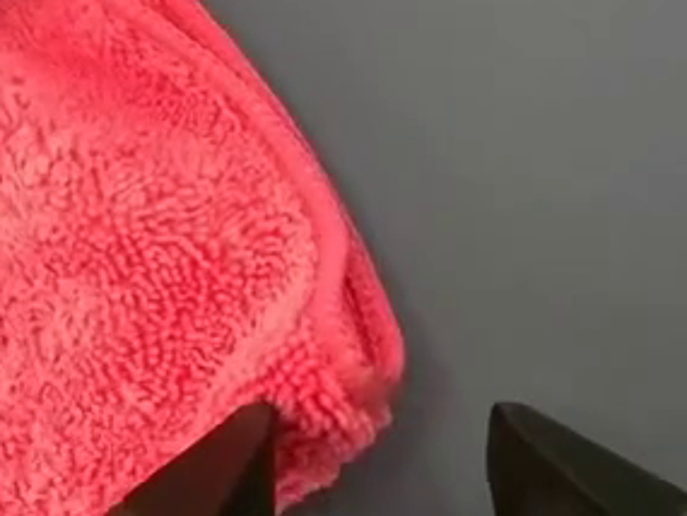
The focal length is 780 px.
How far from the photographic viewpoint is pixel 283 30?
0.523 feet

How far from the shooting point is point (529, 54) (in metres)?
0.15

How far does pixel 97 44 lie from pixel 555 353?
4.08 inches

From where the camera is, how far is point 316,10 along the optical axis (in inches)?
6.28

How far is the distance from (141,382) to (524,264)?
6.8 centimetres

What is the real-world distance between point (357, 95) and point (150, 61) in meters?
0.04

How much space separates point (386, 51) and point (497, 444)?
8.3 centimetres

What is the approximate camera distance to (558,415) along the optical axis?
0.395 ft

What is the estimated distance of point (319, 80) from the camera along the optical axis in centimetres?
15.3

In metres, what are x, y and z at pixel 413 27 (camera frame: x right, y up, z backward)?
(0.013, 0.044, -0.153)

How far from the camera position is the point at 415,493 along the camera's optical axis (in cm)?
12.0

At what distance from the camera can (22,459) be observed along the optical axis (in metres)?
0.13

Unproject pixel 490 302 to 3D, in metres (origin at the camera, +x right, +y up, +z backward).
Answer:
(0.024, -0.008, -0.129)

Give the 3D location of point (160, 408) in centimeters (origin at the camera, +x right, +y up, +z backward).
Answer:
(-3.1, -2.6, -13.0)

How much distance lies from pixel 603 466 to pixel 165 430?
7.4 centimetres

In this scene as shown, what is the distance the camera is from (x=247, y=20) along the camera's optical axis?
16.2 cm

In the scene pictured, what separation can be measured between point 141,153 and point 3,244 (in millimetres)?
32

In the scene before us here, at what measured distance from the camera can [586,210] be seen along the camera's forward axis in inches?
5.20
